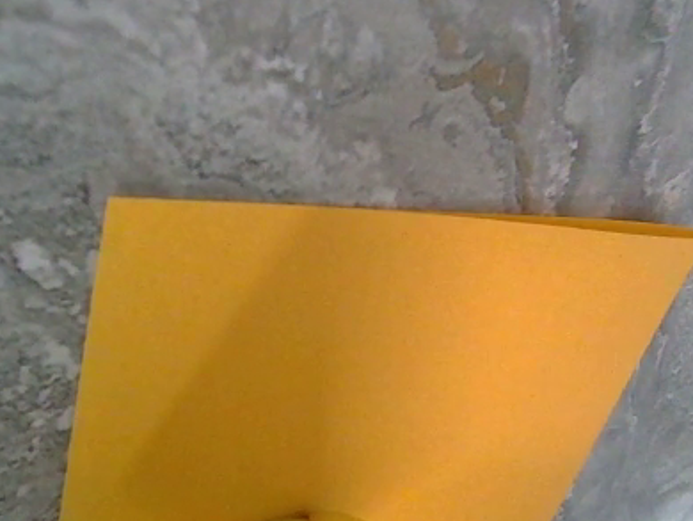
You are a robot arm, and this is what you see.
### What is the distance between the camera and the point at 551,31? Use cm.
7.7 cm.

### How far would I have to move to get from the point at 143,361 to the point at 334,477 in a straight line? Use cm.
3.6 cm.

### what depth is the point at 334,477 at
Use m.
0.088 m.

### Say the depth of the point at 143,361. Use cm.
6.2 cm.

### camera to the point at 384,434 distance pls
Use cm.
9.0 cm.

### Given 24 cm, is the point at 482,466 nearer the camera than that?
Yes.

